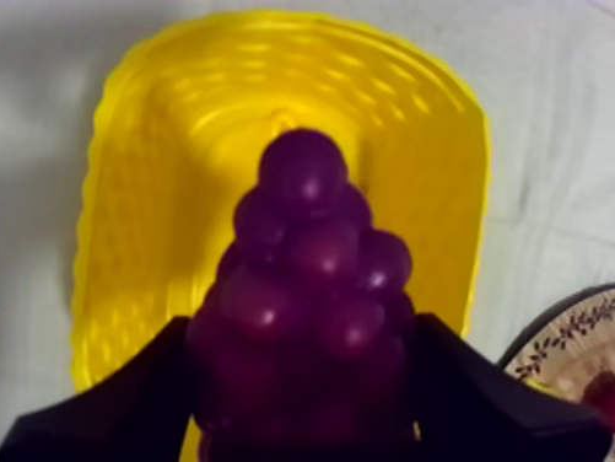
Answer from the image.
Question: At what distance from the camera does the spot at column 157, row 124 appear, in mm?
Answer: Approx. 270mm

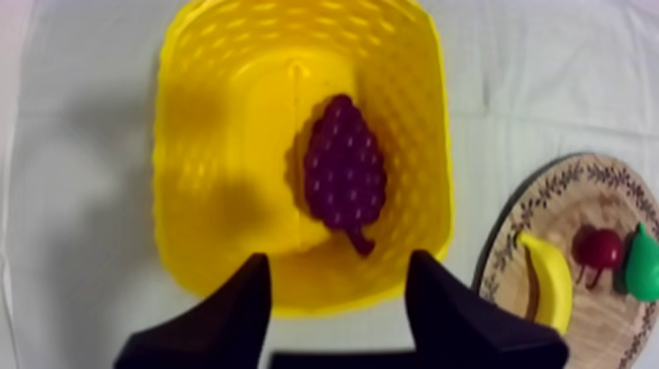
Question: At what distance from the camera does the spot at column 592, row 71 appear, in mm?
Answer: Approx. 376mm

